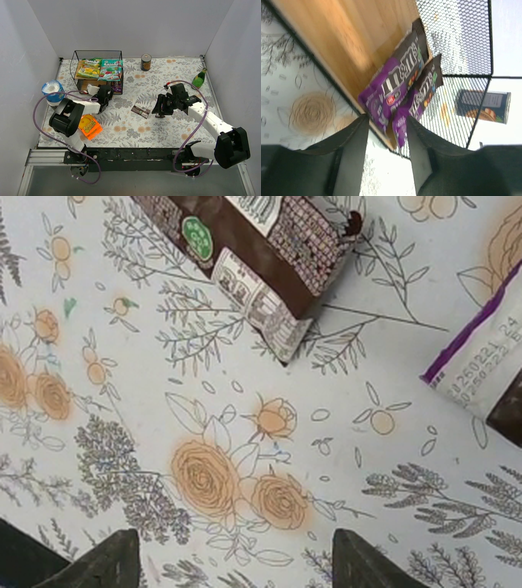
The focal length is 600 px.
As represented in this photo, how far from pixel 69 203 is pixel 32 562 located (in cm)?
24.9

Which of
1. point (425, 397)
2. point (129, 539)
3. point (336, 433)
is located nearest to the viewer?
point (129, 539)

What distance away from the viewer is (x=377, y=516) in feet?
0.779

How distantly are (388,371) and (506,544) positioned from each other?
74mm

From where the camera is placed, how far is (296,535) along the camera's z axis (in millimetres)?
263

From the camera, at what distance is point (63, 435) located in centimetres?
33.5

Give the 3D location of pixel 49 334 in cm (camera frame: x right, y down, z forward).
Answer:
(-11.0, -2.9, 31.4)

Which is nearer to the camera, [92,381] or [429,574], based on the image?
[429,574]

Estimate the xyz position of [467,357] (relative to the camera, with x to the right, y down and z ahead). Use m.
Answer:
(0.060, -0.010, 0.179)

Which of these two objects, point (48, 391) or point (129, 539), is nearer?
point (129, 539)

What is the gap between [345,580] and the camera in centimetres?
12.5

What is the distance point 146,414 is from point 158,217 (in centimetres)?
9.6

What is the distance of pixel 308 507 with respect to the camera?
0.255 m

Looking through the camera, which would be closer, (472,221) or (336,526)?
(472,221)

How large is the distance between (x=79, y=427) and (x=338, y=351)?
0.543ft

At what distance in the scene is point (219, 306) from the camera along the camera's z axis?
25.0 cm

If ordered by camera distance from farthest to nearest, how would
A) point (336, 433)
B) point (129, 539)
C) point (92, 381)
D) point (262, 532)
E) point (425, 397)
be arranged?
point (92, 381) > point (262, 532) > point (336, 433) > point (425, 397) > point (129, 539)

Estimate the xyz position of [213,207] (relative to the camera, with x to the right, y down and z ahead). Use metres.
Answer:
(-0.016, -0.063, 0.215)

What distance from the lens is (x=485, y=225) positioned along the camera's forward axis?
0.187 m

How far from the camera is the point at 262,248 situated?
0.689 ft

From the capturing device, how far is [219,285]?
23.0 cm

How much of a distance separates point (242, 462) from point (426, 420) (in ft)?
0.288

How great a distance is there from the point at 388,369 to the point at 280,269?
0.051 m
